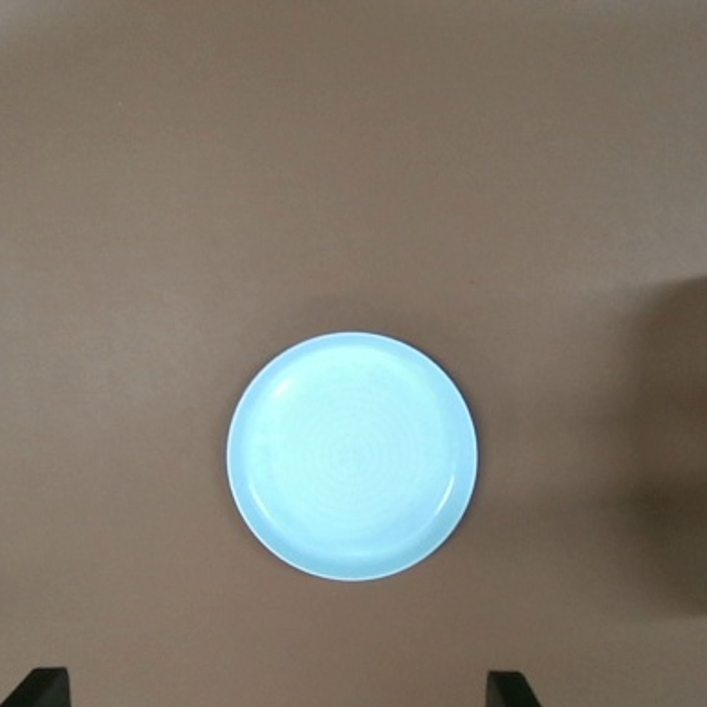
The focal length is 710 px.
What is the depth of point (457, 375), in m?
0.533
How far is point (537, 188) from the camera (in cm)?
51.7
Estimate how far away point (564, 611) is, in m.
0.548
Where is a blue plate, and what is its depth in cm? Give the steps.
Position in the image: (353, 455)
Edges: (226, 457), (477, 457)
Size in the image = 477 - 226 = 251 px
True size ≈ 18.7 cm
Depth = focal length * true size / size in the image = 710 * 18.7 / 251 = 52.9 cm
